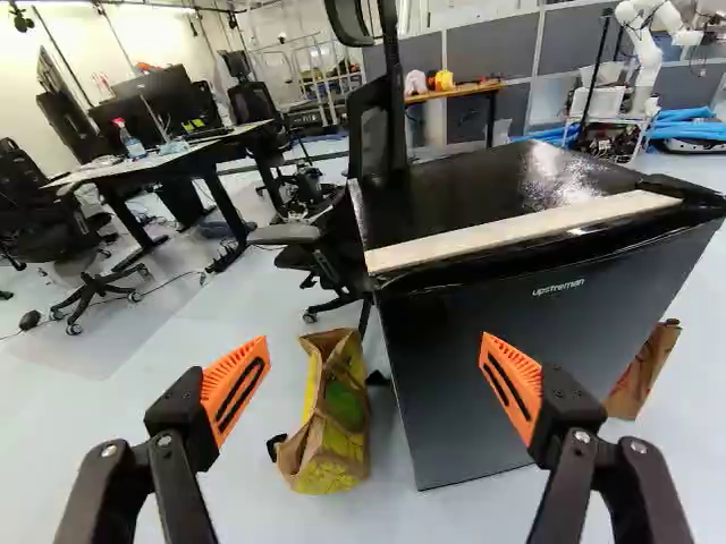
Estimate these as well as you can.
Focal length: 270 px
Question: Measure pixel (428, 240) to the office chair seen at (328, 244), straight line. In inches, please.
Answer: 20.8

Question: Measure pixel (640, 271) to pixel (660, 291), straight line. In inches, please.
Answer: 3.3

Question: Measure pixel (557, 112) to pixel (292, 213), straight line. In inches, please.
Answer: 109.2

